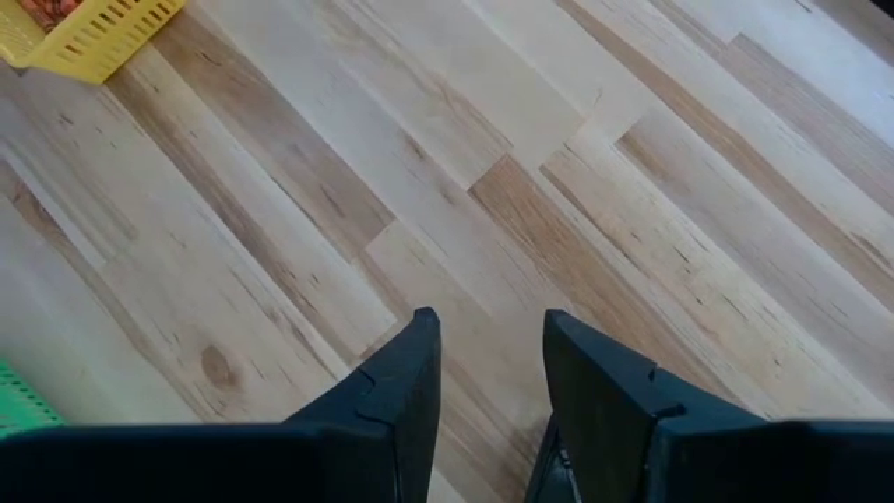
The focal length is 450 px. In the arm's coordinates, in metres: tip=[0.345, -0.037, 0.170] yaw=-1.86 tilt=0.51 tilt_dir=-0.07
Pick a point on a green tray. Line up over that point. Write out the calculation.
Green tray: pixel (25, 412)
Where the gripper would land: (506, 319)
Gap right in the picture ~ -0.295 m
Gap up in the picture ~ -0.060 m
Picture right, in the arm's axes = (cos(yaw), sin(yaw)) = (cos(-1.86), sin(-1.86)) = (-0.285, -0.958)
Picture up, in the arm's axes = (-sin(yaw), cos(yaw)) = (0.958, -0.285)
Move = gap right * picture right + gap up * picture up = -0.295 * (-0.285, -0.958) + (-0.060) * (0.958, -0.285) = (0.027, 0.300) m
New position = tip + move = (0.345, -0.037) + (0.027, 0.300) = (0.372, 0.263) m
Distance to move = sqrt(0.027**2 + 0.300**2) = 0.301 m
Lined up to begin with (within 0.02 m)? 0.301 >= 0.02, so no
